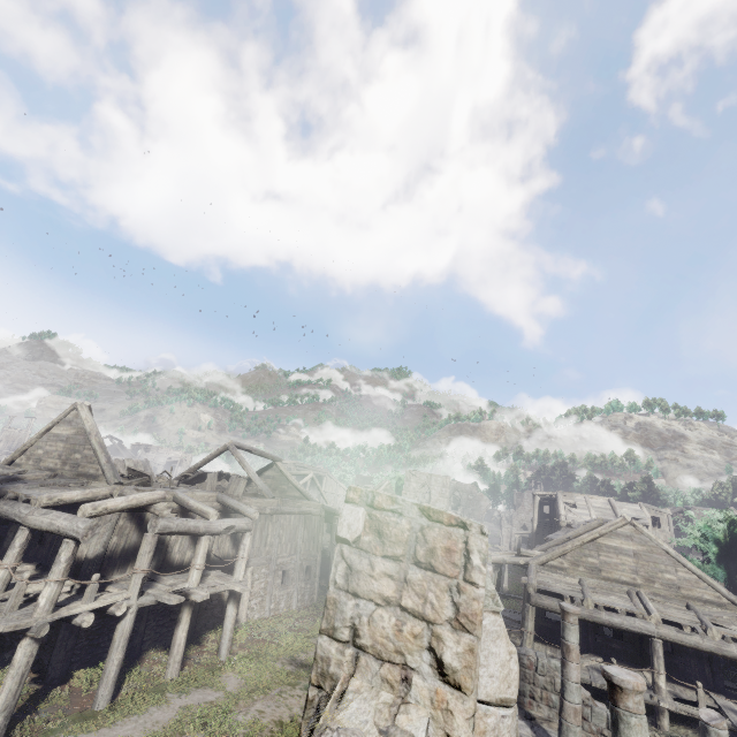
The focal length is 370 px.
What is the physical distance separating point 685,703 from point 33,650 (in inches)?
840

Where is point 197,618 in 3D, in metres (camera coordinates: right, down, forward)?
(-7.30, 10.69, 15.73)

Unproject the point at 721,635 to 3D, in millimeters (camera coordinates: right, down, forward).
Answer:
(13297, 10043, 13883)

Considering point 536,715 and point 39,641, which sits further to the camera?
point 536,715

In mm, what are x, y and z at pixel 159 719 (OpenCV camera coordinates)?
(-5698, 9560, 10047)

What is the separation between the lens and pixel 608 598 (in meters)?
16.1

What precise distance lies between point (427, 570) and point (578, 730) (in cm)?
1309

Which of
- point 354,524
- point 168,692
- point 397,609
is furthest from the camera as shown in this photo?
point 168,692

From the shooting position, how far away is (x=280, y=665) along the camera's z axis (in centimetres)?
1427

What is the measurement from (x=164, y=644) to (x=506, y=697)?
16596 millimetres

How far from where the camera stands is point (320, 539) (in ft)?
80.4

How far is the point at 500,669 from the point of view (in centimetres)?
293

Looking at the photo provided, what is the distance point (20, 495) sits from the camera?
1209cm

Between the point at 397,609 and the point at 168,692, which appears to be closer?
the point at 397,609

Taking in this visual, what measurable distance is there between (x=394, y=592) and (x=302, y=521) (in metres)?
21.7

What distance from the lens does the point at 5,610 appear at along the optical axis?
9.72 meters

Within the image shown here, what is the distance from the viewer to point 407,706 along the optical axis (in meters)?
2.72

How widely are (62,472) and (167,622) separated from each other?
7.41 m

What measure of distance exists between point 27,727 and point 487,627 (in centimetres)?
1318

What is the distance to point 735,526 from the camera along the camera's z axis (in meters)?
24.3

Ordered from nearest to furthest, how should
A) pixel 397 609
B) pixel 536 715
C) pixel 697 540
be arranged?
1. pixel 397 609
2. pixel 536 715
3. pixel 697 540

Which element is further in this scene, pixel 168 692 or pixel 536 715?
pixel 536 715

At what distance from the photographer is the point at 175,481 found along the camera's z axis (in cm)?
2191
